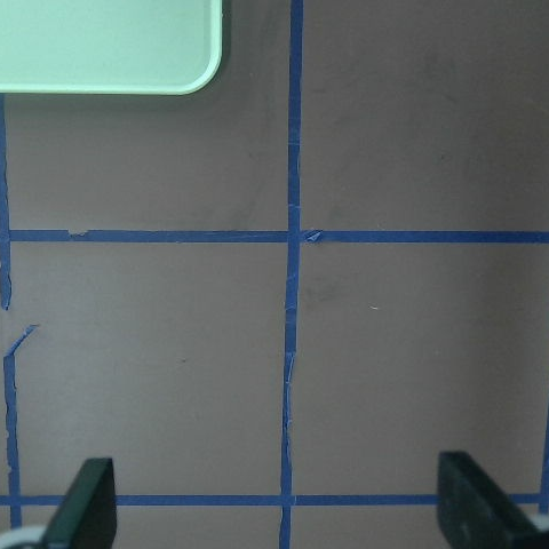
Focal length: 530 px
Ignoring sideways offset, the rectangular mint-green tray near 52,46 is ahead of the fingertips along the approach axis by 28.0 centimetres.
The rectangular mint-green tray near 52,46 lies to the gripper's left.
